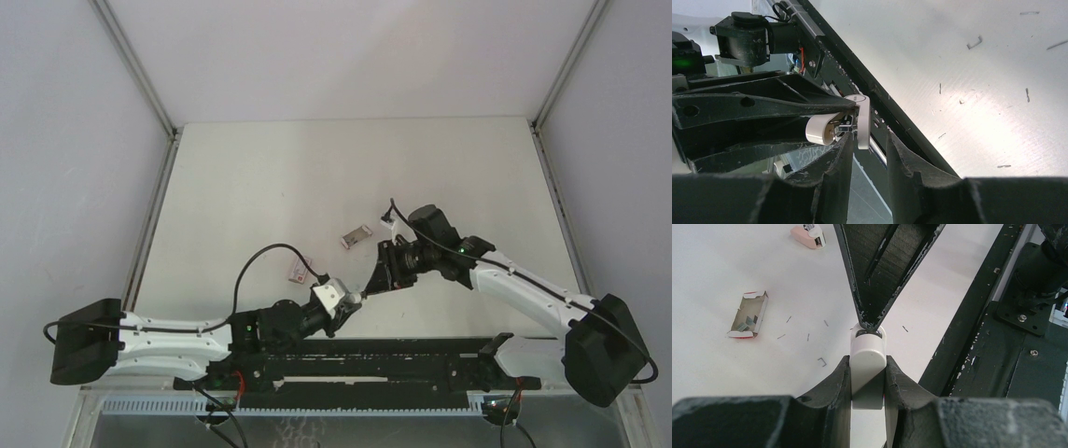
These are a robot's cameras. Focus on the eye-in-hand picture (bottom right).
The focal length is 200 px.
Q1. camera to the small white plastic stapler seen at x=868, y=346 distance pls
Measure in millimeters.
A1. Roughly 114 mm.

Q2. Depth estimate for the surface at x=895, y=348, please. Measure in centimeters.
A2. It's 28.5 cm away.

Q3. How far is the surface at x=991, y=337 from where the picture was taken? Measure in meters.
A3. 0.289 m or so.

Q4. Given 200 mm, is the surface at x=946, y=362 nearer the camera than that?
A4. No.

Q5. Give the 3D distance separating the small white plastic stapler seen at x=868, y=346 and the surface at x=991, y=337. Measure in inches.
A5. About 9.8 in.

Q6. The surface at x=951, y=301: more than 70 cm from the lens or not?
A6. No.

